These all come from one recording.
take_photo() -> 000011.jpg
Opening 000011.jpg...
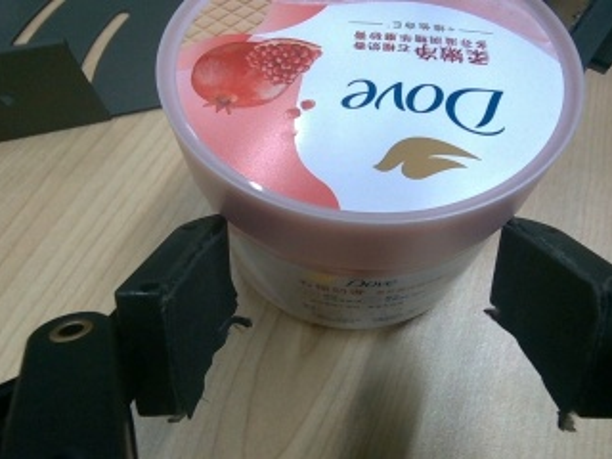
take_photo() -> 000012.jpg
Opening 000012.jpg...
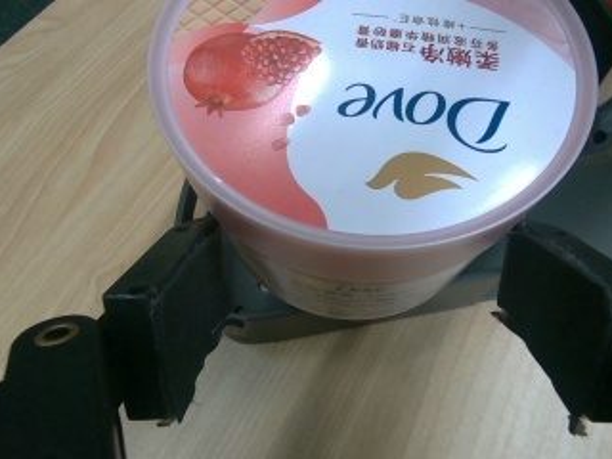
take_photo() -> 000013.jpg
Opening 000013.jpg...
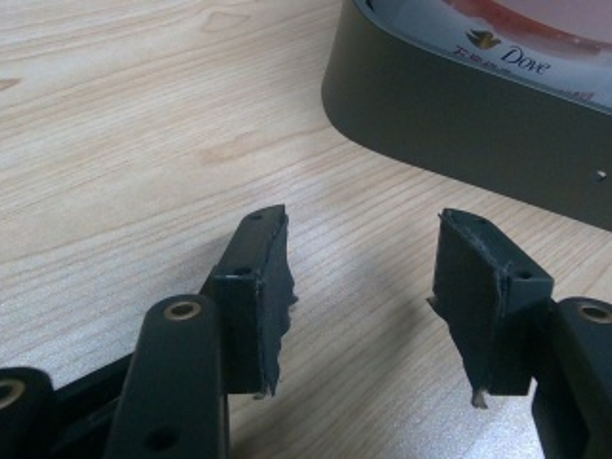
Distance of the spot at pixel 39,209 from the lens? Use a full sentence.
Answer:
In this image, the depth of the spot at pixel 39,209 is roughly 10.9cm.
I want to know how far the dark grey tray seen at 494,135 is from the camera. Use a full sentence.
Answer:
The dark grey tray seen at 494,135 sits 11.8cm from the camera.
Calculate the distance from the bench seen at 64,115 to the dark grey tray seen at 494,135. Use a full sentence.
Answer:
The distance from the bench seen at 64,115 to the dark grey tray seen at 494,135 is 12.8cm.
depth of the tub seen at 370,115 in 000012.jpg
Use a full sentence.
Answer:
Measured from the camera, the tub seen at 370,115 in 000012.jpg is 7.1cm away.
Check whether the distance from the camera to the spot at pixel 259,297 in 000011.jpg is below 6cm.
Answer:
no
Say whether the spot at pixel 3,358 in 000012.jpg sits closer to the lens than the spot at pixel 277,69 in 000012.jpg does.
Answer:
no
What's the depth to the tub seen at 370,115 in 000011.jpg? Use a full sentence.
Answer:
From the lens, the tub seen at 370,115 in 000011.jpg is about 7.4cm away.
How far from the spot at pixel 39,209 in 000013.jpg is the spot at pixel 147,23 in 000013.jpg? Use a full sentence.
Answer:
The distance from the spot at pixel 147,23 in 000013.jpg to the spot at pixel 39,209 in 000013.jpg is 8.4cm.
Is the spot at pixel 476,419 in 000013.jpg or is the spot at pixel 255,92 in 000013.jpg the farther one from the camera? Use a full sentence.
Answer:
Comparing how far the spot at pixel 476,419 in 000013.jpg and the spot at pixel 255,92 in 000013.jpg are from the camera, the farther is the spot at pixel 255,92 in 000013.jpg.
